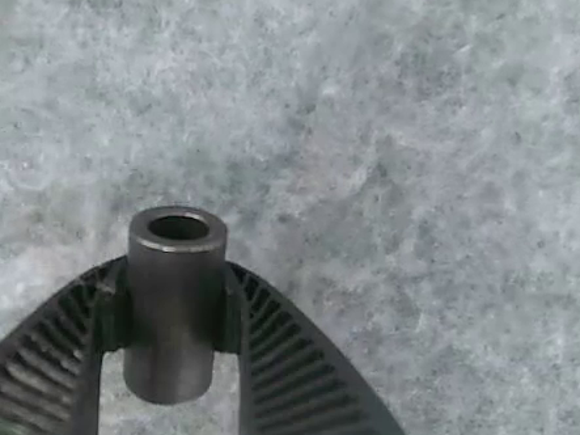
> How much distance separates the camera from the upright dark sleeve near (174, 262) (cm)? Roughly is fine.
approx. 11 centimeters
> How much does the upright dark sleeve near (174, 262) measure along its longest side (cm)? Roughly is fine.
approx. 4 centimeters
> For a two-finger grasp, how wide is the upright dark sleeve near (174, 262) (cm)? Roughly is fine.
approx. 2 centimeters
